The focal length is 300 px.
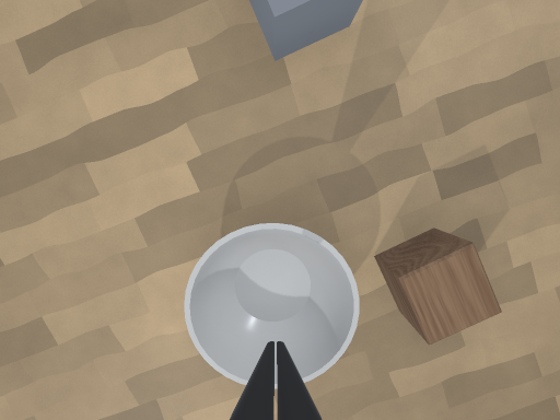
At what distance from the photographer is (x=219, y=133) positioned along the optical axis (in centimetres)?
18.3

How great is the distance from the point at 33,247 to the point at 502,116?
11.87 inches

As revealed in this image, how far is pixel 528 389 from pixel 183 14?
33.0cm

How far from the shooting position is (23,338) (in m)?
0.20

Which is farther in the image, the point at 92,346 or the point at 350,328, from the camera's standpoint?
the point at 92,346

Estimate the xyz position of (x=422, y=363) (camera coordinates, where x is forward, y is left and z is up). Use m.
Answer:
(0.206, -0.097, -0.104)

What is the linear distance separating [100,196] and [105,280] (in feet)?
0.18

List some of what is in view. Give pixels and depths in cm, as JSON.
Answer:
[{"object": "bowl", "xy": [271, 301], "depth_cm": 19.4}, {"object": "cube", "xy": [439, 283], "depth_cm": 15.4}]

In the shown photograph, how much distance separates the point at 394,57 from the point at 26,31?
8.38 inches

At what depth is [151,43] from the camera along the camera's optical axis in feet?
0.57

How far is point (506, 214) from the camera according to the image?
7.57 inches

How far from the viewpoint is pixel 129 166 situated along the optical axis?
185 millimetres

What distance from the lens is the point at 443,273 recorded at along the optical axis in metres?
0.15

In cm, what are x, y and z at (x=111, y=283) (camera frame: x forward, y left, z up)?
(19.5, 10.9, -4.7)

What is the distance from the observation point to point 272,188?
188 mm

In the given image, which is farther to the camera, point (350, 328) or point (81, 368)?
point (81, 368)

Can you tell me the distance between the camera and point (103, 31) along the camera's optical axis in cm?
17.4
